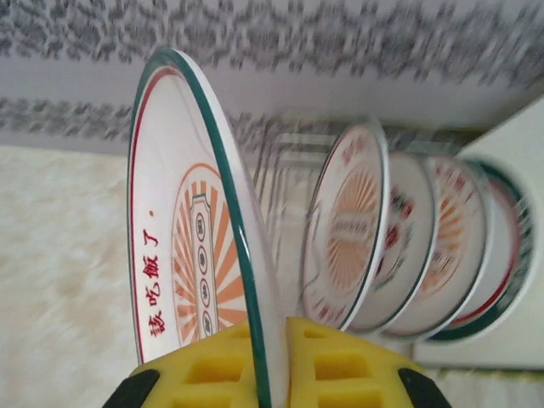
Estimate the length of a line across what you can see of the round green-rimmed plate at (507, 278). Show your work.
Actual span: about 13.4 cm
Edge pixels: (474, 337), (509, 173)
Apparent span = sqrt((509 - 474)^2 + (337 - 173)^2) = 168 px
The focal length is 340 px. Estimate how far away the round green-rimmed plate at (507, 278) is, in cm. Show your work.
Distance from the camera = focal length * actual span / apparent span = 340 * 13.4 / 168 = 27.1 cm
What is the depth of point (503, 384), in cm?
33.8
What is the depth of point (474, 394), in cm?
33.5
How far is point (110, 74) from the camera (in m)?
0.369
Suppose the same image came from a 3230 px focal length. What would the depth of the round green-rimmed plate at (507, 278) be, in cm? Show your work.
Distance from the camera = focal length * actual span / apparent span = 3230 * 13.4 / 168 = 257.6 cm
